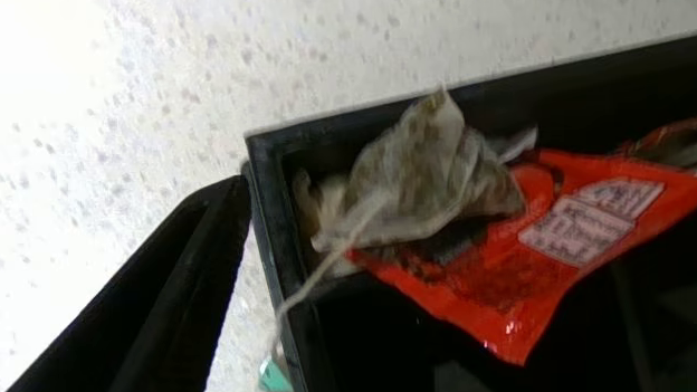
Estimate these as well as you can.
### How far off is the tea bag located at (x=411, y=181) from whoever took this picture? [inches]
6.1 inches

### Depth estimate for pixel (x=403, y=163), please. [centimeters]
15.5 centimeters

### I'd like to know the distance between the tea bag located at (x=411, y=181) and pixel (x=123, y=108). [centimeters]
15.1 centimeters

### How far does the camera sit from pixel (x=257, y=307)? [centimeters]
24.9 centimeters

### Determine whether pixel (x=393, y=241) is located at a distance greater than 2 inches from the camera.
yep

